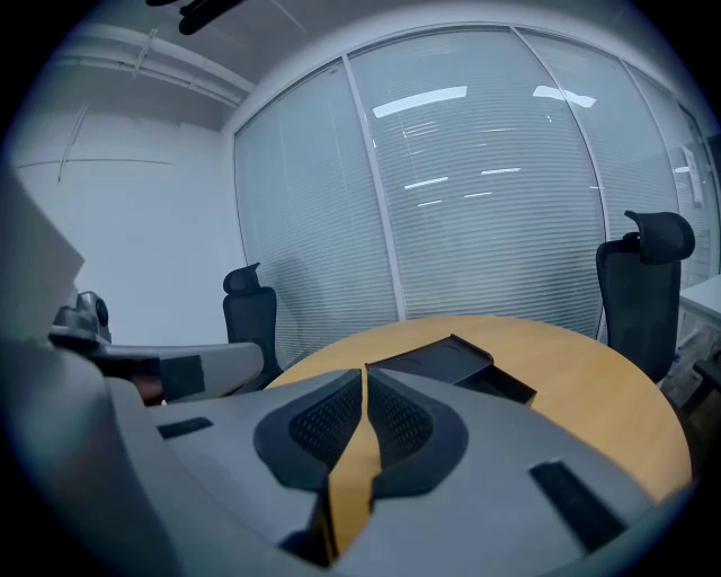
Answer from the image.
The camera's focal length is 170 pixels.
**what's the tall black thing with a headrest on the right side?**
an office chair

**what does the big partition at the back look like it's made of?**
glass panels in a light frame

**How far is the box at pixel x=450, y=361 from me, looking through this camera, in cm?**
29.9 cm.

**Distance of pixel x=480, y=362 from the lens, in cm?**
26.6 cm.

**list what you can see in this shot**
A grey gripper with black textured fingers, a round wooden-looking table, a black tray-like box, black office chairs, a glass partition and a white wall.

